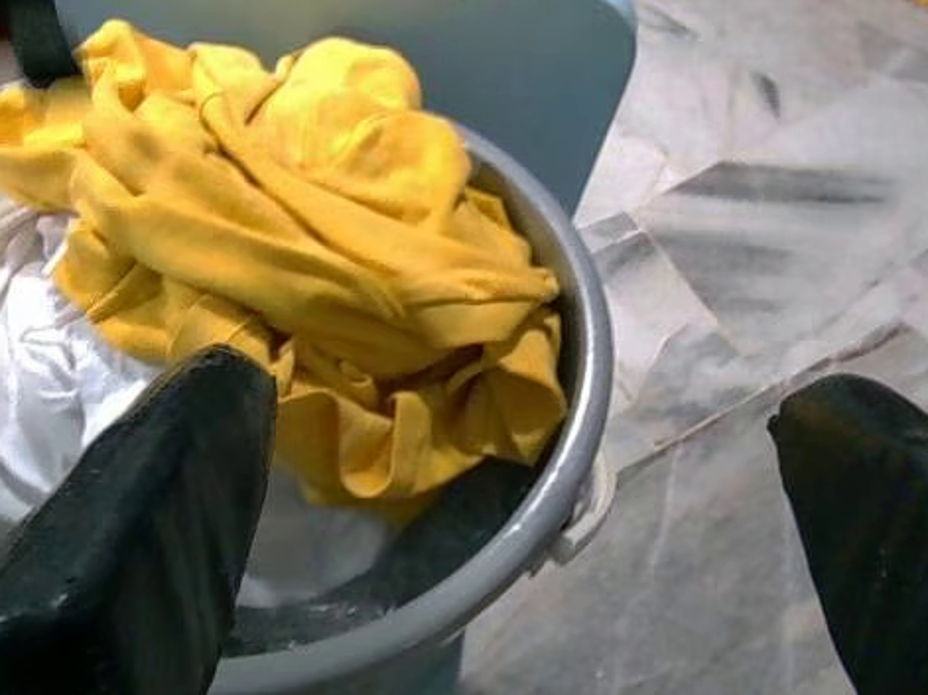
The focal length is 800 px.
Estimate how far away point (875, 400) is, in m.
0.09
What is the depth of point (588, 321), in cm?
36.3
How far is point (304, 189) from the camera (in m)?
0.32
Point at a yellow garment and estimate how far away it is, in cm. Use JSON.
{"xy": [288, 215], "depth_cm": 31.3}
